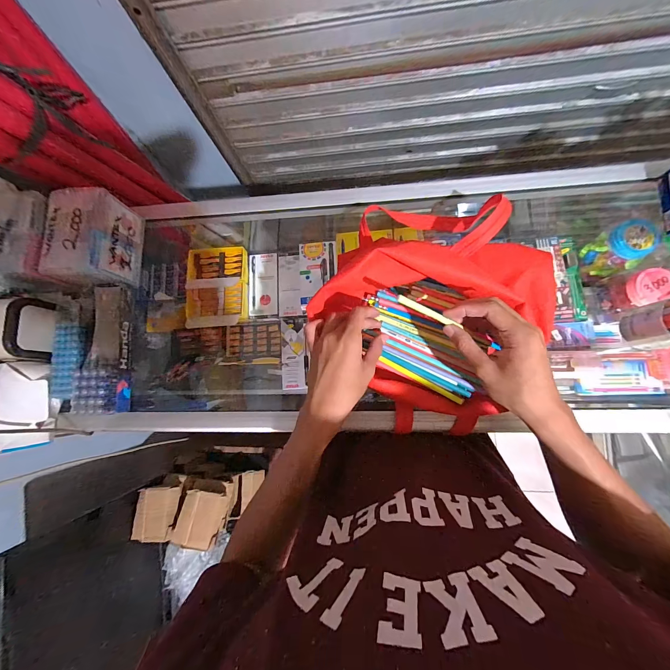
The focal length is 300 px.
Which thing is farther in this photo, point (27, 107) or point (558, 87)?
point (558, 87)

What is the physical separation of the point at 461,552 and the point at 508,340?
7.47 inches

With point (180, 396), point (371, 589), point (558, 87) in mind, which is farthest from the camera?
point (180, 396)

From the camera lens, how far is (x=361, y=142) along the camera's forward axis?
81.4cm

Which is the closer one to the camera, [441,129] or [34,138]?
[34,138]

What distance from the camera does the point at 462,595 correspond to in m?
0.200

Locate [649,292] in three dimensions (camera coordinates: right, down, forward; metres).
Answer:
(0.523, -0.071, 0.498)

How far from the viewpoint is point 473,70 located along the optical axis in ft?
2.068

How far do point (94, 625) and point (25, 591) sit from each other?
17.9cm

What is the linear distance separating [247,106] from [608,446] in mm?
1625

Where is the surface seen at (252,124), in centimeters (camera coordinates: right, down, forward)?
(-20.7, -52.5, 75.0)

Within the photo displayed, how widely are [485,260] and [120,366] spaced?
54.0cm

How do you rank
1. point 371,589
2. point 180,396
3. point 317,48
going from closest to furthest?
point 371,589
point 317,48
point 180,396

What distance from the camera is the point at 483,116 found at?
73.6 cm

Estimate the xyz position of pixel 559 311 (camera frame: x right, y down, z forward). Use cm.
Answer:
(44.4, -4.7, 59.4)

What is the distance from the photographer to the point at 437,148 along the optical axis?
83.4 centimetres

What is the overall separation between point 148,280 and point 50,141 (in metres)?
0.313

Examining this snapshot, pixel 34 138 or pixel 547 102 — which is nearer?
pixel 34 138

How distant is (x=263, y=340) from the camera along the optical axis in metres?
0.693

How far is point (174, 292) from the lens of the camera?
719mm

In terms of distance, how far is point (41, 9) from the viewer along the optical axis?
56.3 centimetres

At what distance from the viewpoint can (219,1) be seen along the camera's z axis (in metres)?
0.514

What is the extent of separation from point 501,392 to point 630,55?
2.658 ft
